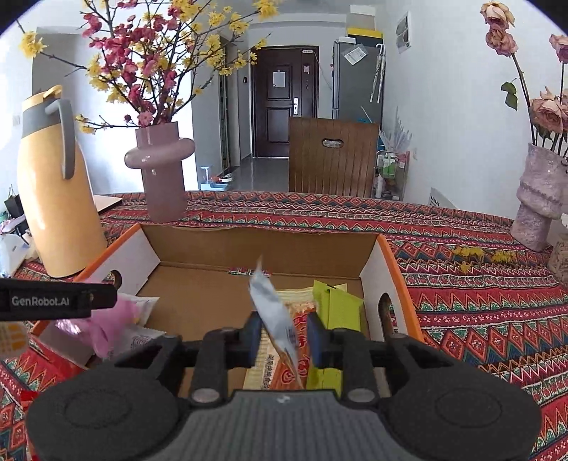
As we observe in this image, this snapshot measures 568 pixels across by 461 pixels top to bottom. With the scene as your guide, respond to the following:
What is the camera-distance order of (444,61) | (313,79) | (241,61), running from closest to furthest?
(241,61), (444,61), (313,79)

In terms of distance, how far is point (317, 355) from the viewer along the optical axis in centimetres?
9.2

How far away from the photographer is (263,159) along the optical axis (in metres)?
4.402

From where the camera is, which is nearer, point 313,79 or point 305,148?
point 305,148

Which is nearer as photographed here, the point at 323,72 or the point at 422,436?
the point at 422,436

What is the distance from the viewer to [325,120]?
1031 millimetres

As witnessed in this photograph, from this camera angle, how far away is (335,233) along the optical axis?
0.304 m

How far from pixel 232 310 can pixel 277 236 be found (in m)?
0.102

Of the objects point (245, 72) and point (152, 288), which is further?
point (245, 72)

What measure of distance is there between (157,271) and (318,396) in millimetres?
351

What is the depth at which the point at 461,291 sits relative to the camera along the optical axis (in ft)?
1.019

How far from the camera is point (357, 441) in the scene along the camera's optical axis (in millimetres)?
41

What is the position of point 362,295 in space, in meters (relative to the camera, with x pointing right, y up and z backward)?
(0.095, -0.048, -0.310)

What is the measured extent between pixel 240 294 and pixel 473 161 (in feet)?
3.738

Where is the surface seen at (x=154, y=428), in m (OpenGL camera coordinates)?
(-0.027, -0.035, -0.041)

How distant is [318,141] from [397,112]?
4.778 ft

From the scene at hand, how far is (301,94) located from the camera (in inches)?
156.20

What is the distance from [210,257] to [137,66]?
1.063 ft

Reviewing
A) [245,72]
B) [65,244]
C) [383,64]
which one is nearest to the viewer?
[65,244]

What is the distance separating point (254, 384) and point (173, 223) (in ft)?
1.268

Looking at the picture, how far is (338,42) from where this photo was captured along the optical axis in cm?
212.4

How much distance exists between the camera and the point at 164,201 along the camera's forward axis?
0.486m

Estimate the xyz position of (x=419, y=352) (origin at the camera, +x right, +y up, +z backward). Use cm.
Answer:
(4.4, -3.2, -7.5)
